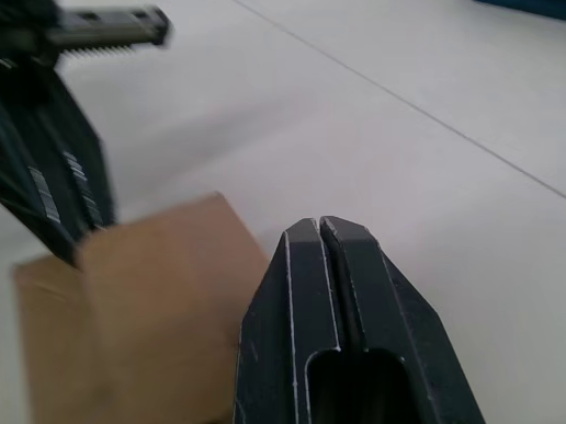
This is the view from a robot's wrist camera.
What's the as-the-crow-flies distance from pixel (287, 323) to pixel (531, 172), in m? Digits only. 0.213
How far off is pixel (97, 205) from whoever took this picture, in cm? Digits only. 11.6
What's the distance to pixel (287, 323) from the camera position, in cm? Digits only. 6.1
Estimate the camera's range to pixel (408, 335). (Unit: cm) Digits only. 6.1
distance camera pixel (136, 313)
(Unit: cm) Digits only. 9.8
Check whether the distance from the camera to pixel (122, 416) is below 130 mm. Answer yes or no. yes
